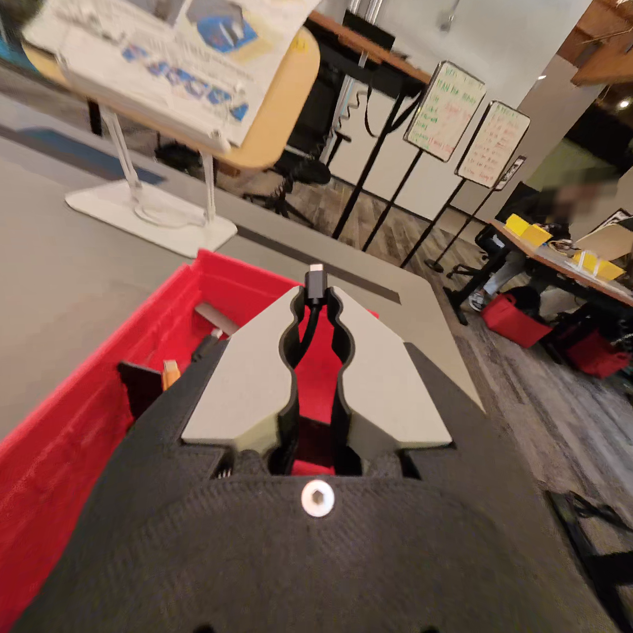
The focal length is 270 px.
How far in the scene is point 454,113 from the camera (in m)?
1.219

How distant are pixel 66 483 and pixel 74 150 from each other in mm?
658

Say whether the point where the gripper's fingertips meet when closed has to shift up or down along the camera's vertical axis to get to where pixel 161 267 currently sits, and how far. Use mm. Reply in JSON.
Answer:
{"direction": "up", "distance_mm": 55}

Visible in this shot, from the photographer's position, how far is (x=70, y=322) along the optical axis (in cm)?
27.5

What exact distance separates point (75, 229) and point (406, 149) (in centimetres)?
454.5

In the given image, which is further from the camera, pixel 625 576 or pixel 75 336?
pixel 625 576

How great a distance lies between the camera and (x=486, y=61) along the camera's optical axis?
130.93 inches

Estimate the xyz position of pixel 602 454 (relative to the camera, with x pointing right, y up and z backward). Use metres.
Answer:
(1.804, -0.870, -1.675)

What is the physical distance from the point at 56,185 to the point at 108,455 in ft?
1.542

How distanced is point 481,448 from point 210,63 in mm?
515

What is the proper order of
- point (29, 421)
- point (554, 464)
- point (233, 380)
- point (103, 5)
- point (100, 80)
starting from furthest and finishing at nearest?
point (554, 464) > point (103, 5) > point (100, 80) > point (29, 421) > point (233, 380)

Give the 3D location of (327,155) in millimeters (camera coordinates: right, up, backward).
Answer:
(155, 2259, -3725)

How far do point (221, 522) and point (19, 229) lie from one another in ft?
1.596

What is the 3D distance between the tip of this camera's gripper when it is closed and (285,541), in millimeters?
120

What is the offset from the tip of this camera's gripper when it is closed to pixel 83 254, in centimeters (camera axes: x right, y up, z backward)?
(-30.4, 6.6, -19.4)

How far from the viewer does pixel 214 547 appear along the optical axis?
0.143 feet

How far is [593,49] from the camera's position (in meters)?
4.801

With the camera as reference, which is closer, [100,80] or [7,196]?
[100,80]

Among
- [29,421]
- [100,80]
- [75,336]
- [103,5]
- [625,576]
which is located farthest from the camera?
[625,576]

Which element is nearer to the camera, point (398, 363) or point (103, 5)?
point (398, 363)

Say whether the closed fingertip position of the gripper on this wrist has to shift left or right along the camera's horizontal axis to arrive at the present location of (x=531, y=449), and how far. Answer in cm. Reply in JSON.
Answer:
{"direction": "right", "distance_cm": 118.0}

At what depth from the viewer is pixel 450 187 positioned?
4.186 metres

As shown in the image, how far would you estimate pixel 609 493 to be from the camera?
4.737 ft

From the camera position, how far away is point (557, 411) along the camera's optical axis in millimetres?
1834

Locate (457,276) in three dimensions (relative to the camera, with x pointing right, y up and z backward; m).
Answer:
(1.661, 0.472, -3.129)

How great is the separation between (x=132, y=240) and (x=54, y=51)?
22.9cm

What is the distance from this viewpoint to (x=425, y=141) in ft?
4.144
